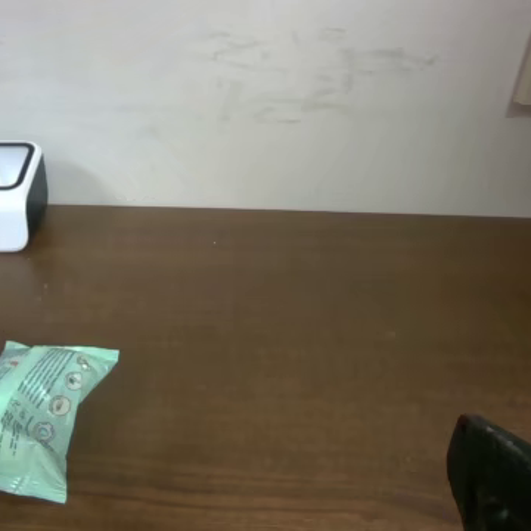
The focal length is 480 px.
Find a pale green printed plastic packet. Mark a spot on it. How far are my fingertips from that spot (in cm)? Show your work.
Where the fingertips would meet: at (201, 439), depth ~ 9.5 cm
Pale green printed plastic packet: at (18, 418), depth ~ 26.1 cm
Forward = object depth - fingertip depth = 26.1 - 9.5 = 16.6 cm
Right of the fingertips ~ -10.0 cm
Down from the fingertips ~ 5.0 cm
Straight-line distance = sqrt(forward**2 + right**2 + down**2) = sqrt(16.6**2 + (-10.0)**2 + 5.0**2) = 20.0 cm
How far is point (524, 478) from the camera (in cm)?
7.2
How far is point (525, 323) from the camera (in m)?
0.417
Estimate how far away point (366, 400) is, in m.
0.338
